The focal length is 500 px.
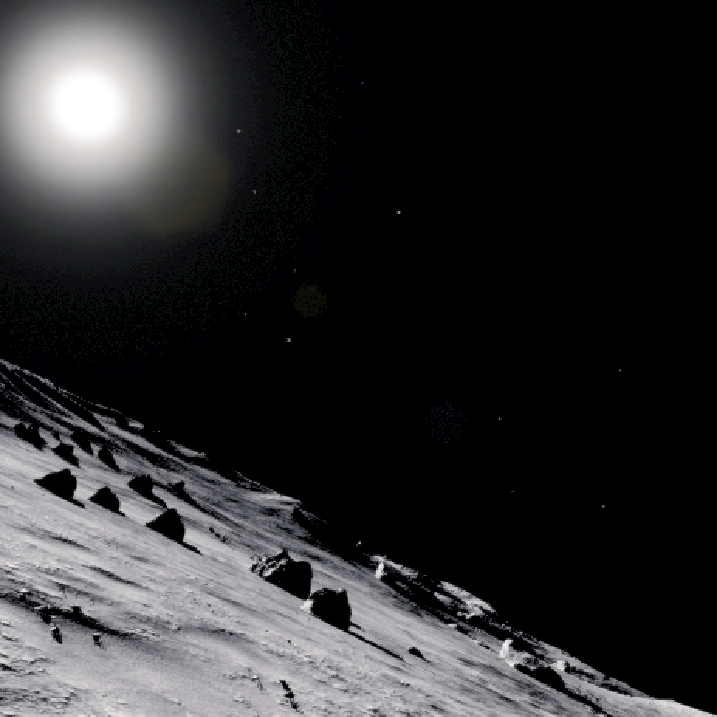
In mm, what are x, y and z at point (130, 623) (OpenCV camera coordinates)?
(-1528, 1792, 3390)

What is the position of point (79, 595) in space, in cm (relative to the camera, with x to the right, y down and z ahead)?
(-192, 165, 349)

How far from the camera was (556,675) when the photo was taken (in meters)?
53.2

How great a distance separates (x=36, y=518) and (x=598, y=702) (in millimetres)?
72639

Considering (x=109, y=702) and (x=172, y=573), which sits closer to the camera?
(x=109, y=702)

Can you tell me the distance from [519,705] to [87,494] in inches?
703

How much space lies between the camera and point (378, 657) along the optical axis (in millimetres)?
8696

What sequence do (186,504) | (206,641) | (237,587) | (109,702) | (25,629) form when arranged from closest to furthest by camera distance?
(109,702)
(25,629)
(206,641)
(237,587)
(186,504)

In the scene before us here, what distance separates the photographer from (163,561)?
7.57 meters

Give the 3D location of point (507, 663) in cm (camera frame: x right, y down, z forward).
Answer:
(1641, 3361, 5435)

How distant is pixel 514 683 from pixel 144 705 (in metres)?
33.8

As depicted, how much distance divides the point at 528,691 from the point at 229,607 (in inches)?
1180

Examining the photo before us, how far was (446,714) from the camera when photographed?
5.72 metres

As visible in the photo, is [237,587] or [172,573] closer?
[172,573]

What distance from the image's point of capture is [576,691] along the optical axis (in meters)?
59.5

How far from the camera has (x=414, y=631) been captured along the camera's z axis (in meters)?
30.9

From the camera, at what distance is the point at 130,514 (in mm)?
20136

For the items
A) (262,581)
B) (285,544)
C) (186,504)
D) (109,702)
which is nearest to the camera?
(109,702)

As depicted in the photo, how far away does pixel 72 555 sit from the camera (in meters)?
4.74

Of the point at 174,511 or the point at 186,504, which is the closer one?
the point at 174,511

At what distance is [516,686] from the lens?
90.1 ft

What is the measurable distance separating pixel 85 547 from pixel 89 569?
1205 millimetres

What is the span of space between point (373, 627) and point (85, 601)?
1916 centimetres
